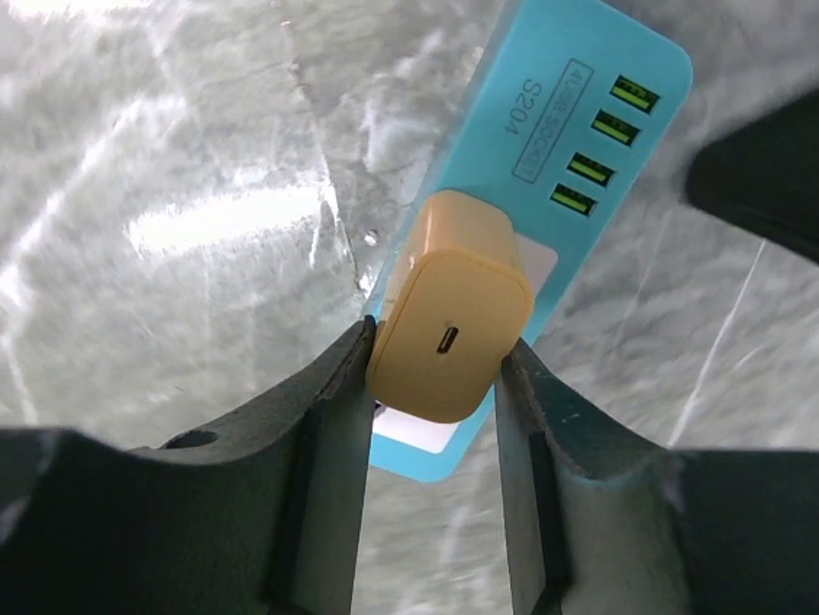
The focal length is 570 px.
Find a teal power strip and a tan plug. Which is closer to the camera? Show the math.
Teal power strip: at (587, 100), depth ≈ 14.3 cm
Tan plug: at (450, 308), depth ≈ 11.9 cm
Compare the depths: 11.9 < 14.3
Answer: tan plug
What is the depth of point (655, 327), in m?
0.217
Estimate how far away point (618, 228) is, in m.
0.197
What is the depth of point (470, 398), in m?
0.129
